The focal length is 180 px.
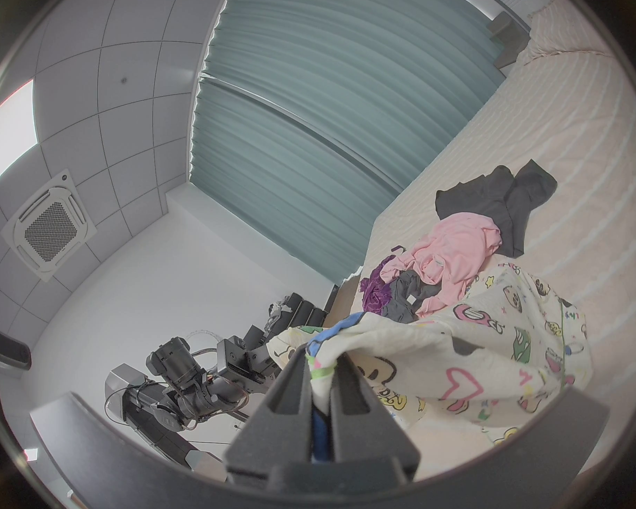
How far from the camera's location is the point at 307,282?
242.9 centimetres

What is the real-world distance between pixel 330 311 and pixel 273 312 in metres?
0.74

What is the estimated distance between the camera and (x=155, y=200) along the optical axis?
1958 mm

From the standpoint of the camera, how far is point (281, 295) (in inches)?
96.57

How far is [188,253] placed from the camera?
2194 millimetres

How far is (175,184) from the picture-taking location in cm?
215.6

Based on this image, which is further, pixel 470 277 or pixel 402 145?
pixel 402 145

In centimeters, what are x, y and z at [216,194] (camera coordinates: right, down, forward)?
(-147.8, -87.1, 233.5)

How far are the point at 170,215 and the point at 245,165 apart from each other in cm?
162.8

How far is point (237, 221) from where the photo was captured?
7.948 ft

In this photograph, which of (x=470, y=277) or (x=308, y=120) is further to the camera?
(x=308, y=120)

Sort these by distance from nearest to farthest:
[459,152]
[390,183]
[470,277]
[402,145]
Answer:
[470,277] → [459,152] → [402,145] → [390,183]

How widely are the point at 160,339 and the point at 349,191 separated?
2.65 meters

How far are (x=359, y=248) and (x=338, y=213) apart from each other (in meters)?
0.50

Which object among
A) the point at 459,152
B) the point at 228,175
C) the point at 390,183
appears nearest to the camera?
the point at 459,152

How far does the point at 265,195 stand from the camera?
206.8 centimetres

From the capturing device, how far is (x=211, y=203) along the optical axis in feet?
7.77

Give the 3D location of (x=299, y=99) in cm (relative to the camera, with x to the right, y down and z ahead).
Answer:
(-15.5, -134.0, 124.8)

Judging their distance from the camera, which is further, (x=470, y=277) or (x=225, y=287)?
(x=225, y=287)

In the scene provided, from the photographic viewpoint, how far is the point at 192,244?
2283 millimetres

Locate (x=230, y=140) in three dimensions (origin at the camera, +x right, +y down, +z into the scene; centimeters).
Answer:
(-100.1, -130.6, 171.0)

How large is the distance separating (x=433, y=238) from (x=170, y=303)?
2.60m

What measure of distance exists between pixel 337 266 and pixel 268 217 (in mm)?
1124
